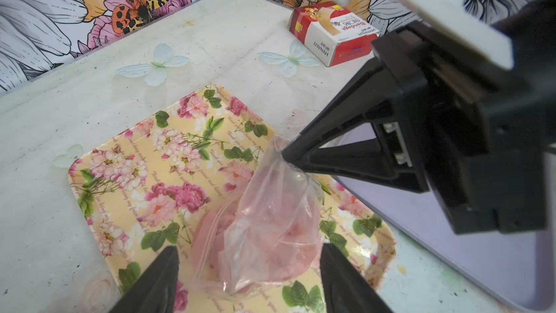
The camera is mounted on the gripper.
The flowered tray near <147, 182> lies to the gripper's left.
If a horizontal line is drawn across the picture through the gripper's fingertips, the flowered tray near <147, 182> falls above it.
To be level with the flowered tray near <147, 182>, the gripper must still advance 0.14 metres.
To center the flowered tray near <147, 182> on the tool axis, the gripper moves 0.12 metres left and 0.07 metres down.
